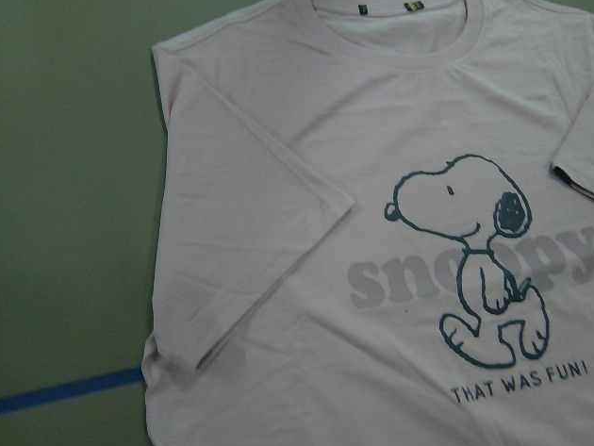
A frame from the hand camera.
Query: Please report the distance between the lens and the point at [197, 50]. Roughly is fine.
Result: 380mm
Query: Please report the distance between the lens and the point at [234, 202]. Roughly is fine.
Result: 336mm
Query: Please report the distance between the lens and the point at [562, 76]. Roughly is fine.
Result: 411mm
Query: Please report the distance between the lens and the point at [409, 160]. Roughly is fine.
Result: 364mm
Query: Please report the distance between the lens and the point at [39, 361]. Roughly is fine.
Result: 285mm
